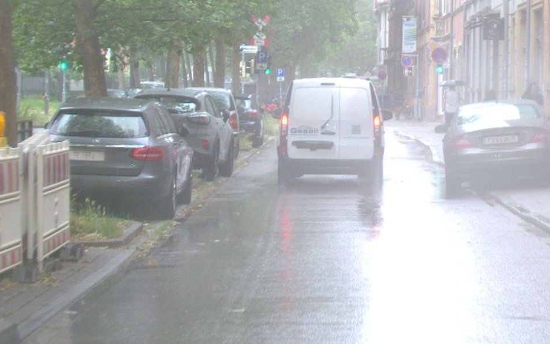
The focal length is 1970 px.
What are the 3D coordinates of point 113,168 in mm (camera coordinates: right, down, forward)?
(-1915, -41, 23436)

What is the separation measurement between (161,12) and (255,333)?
65.0ft

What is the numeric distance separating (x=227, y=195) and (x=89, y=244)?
9.92 m

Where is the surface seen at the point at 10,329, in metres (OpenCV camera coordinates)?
(-1.60, 0.95, 11.99)

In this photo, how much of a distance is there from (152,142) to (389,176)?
897 cm

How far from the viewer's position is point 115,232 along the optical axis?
20421 millimetres

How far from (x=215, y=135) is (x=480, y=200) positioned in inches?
247

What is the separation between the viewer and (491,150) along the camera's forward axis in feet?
98.8

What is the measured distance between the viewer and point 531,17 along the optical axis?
53322 mm

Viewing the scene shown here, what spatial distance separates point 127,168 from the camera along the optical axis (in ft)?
76.9

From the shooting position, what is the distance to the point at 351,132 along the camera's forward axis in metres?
31.6

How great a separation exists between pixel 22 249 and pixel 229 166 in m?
16.7

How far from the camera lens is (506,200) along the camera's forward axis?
27.5m

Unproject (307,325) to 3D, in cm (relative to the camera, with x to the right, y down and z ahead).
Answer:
(22, 103, 1329)

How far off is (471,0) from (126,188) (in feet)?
187

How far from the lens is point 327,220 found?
1243 inches

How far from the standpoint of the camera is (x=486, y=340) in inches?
488

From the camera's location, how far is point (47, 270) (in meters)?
16.4
